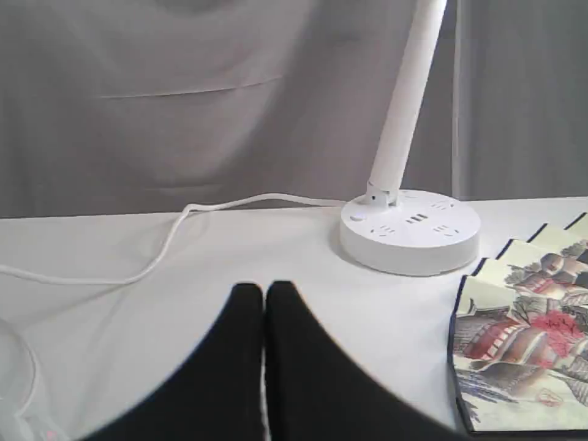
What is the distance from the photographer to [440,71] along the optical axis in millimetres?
1374

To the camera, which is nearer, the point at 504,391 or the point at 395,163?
the point at 504,391

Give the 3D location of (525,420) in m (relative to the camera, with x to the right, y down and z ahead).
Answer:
(0.149, 0.129, 0.380)

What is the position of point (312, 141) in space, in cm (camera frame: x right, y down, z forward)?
(5.3, -22.2, 155.0)

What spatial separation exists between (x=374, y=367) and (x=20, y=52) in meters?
1.406

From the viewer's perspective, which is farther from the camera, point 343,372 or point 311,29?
point 311,29

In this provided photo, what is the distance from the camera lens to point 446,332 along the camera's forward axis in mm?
480

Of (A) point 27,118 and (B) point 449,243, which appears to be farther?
(A) point 27,118

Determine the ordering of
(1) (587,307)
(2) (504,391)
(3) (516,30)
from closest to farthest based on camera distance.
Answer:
(2) (504,391)
(1) (587,307)
(3) (516,30)

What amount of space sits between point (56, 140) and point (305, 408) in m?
1.640

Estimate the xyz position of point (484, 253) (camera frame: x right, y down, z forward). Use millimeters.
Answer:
(198, 34, 599)

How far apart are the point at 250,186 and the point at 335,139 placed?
0.920ft

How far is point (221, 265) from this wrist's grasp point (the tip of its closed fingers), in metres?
0.474

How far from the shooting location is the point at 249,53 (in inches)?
57.55

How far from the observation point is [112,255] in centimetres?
61.5

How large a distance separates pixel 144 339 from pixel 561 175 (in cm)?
131.7

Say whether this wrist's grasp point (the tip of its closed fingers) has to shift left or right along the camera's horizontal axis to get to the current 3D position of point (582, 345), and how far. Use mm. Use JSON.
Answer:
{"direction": "right", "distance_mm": 228}

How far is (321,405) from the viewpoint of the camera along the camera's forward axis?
7.1cm

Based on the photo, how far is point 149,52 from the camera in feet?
4.777

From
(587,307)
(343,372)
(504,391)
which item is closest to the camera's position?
(343,372)

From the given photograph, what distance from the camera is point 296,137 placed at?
5.071ft

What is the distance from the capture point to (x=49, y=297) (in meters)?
0.537

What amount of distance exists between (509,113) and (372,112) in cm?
33.8

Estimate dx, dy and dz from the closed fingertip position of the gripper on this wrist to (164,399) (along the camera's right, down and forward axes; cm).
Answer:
(-1.0, 0.1, -5.1)

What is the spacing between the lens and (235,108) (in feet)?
4.976

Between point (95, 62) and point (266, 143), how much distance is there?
20.51 inches

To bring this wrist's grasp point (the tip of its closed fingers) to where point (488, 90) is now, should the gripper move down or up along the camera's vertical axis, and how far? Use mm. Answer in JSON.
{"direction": "up", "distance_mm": 346}
